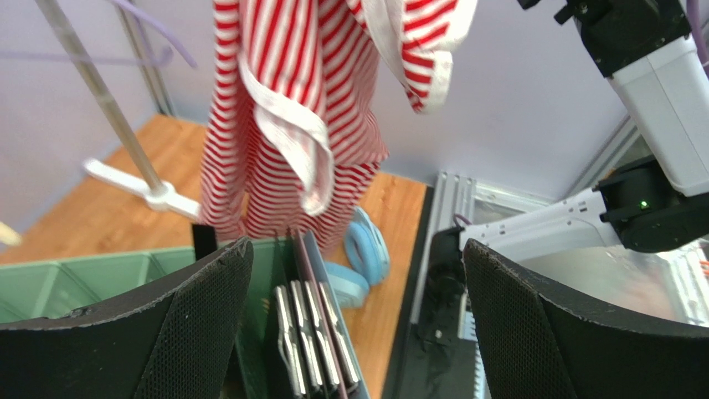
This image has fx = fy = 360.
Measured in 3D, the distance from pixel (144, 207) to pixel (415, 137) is 59.1cm.
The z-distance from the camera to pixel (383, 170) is 91.0cm.
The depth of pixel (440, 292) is 58.2cm.
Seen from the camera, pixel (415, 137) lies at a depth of 81.3cm.
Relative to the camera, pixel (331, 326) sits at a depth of 29.6cm.
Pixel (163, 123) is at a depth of 88.8cm.
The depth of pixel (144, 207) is 72.3cm.
